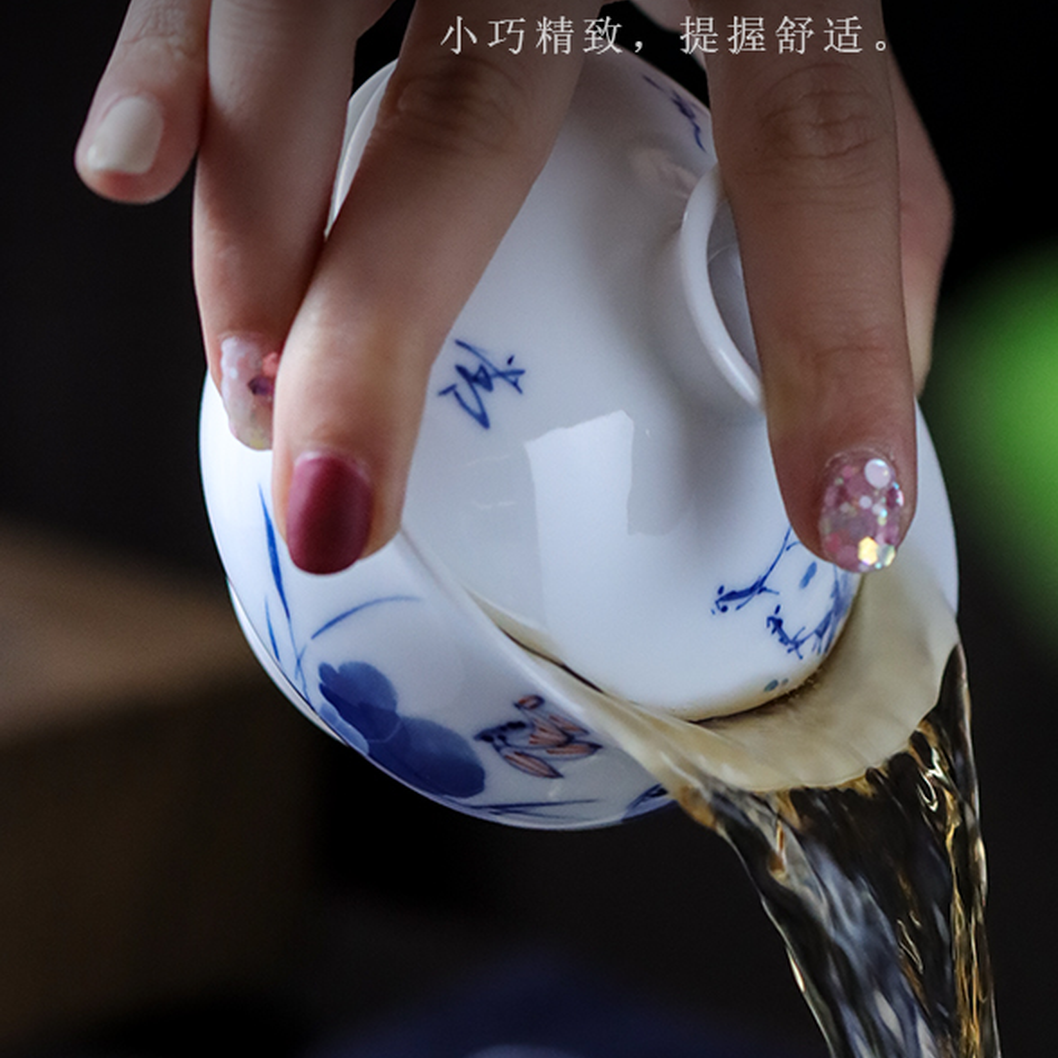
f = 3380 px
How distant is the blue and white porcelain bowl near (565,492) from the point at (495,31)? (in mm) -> 53 mm
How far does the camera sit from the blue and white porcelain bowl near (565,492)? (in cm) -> 39 cm
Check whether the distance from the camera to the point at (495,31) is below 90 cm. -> yes
